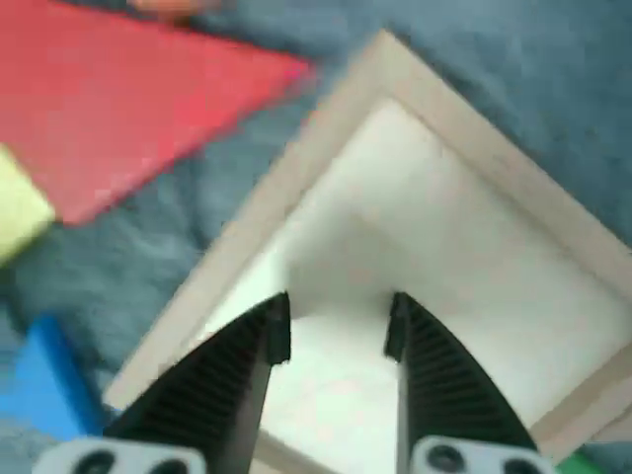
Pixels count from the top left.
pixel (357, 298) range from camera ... 12.7 cm.
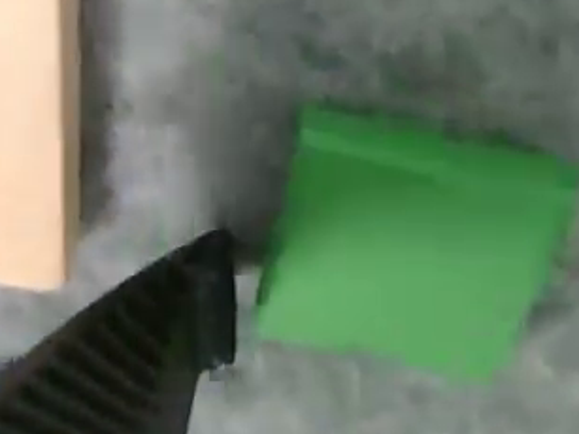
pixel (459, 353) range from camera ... 12.2 cm.
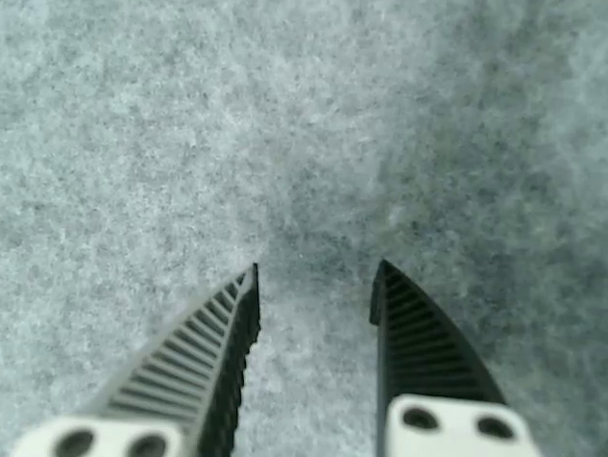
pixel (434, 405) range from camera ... 7.3 cm.
